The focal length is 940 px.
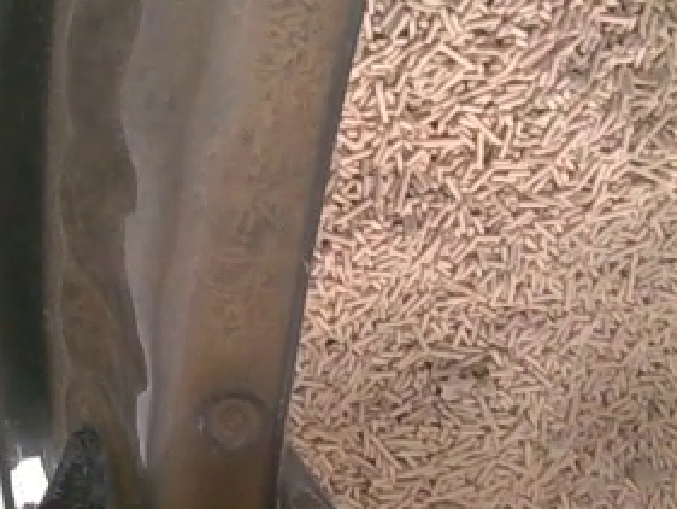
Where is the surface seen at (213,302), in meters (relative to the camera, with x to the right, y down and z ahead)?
(-0.014, 0.005, 0.100)

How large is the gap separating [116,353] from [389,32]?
9.8 centimetres

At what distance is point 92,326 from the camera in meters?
0.133

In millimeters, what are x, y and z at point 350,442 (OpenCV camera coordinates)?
(3, 43, 214)

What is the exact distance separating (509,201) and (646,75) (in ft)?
0.125

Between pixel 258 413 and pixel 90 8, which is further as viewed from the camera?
pixel 90 8

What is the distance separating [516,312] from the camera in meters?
0.216

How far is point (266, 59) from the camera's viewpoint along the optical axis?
0.323 ft

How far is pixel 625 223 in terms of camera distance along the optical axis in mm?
218

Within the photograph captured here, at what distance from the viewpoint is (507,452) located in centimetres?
22.4

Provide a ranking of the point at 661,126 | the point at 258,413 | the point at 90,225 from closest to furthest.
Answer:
the point at 258,413, the point at 90,225, the point at 661,126

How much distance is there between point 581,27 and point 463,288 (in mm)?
59

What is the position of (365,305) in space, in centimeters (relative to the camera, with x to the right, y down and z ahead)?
(0.5, 1.1, 20.8)

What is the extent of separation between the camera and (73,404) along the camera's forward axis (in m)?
0.138

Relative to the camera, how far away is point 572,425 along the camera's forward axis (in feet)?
0.744

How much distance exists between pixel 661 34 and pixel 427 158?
0.055 m

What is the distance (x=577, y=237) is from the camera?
0.216 m

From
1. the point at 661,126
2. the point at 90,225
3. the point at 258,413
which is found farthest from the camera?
the point at 661,126

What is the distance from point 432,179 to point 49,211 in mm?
90

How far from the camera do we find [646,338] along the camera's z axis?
0.228 meters

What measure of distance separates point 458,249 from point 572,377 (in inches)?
1.67
